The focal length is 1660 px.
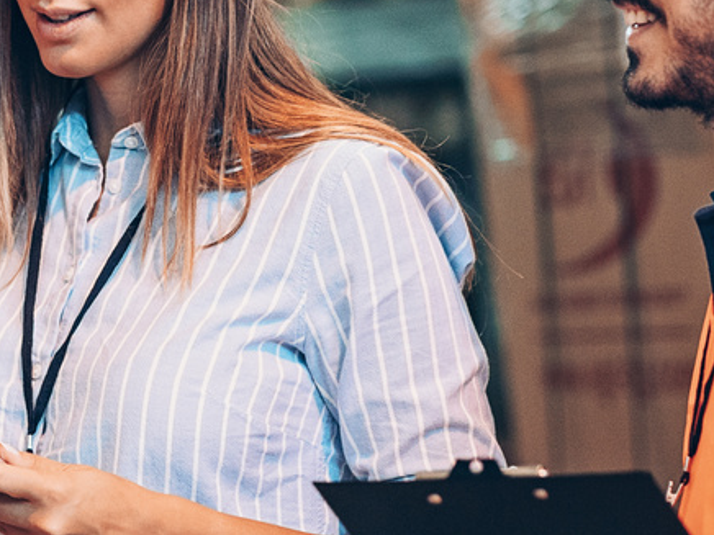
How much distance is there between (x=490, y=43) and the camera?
413 centimetres

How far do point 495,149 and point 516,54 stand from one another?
24cm

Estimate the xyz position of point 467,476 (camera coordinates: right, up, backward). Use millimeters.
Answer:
(81, -157, -1272)

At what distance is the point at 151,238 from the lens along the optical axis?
168 centimetres

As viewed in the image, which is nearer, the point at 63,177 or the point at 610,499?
the point at 610,499

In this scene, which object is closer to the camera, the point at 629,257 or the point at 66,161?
the point at 66,161

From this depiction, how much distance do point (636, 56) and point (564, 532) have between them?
525mm

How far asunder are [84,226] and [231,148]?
187mm

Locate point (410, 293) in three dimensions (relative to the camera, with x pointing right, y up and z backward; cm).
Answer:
(5, -3, -162)

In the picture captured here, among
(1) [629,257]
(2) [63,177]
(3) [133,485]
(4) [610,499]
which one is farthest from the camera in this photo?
(1) [629,257]

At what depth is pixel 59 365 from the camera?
5.48 feet

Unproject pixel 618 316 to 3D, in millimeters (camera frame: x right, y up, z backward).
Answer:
(595, -112, -3952)

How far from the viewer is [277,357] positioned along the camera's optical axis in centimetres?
162

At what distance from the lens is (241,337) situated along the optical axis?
1.60 m

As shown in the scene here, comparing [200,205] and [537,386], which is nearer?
[200,205]

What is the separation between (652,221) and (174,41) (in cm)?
233

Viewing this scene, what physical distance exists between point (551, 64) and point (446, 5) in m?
1.46

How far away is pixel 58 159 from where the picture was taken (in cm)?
186

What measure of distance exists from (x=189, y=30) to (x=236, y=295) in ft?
0.97

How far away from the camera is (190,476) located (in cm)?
159

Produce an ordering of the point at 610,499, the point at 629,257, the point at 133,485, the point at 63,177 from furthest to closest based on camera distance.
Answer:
1. the point at 629,257
2. the point at 63,177
3. the point at 133,485
4. the point at 610,499

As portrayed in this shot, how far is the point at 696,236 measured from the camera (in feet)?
12.6

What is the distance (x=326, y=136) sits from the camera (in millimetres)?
1690
